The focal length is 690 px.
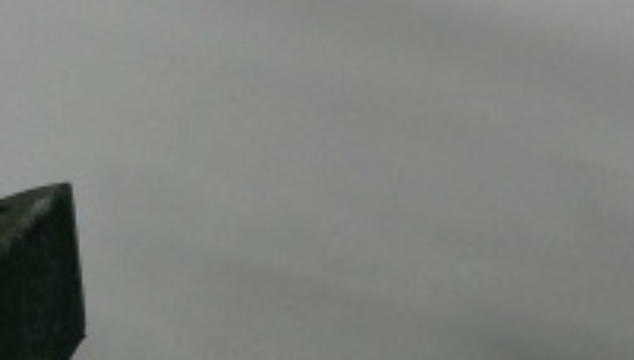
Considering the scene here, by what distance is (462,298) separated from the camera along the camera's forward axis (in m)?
0.12

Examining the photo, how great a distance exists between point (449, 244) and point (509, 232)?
1.2cm

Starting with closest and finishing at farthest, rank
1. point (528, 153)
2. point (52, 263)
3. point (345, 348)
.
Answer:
point (52, 263)
point (345, 348)
point (528, 153)

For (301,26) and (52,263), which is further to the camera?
(301,26)

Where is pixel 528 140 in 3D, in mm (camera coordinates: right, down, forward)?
(42, -8, 136)

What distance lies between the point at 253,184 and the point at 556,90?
66 millimetres

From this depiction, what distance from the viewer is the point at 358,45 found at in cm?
14.4

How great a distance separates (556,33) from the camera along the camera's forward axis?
0.15 m

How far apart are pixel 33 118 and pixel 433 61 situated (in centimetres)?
8.2

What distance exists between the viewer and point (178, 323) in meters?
0.12

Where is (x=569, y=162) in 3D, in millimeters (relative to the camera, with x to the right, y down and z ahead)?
(49, -3, 134)

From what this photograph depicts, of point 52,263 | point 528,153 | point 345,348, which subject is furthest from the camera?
point 528,153

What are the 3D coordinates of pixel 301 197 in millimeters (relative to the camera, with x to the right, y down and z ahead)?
(-3, 3, 127)

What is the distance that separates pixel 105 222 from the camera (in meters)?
0.12

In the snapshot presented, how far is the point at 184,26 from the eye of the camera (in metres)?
0.14

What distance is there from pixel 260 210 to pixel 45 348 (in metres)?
0.06

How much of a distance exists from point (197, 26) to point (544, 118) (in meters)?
0.07

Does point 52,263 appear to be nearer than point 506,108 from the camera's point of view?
Yes

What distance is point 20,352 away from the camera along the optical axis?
0.07 m

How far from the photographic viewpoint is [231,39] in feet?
0.47

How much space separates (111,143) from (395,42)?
0.203ft

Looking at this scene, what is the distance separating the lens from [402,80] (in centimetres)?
14.1

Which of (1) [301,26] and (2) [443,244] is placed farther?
(1) [301,26]
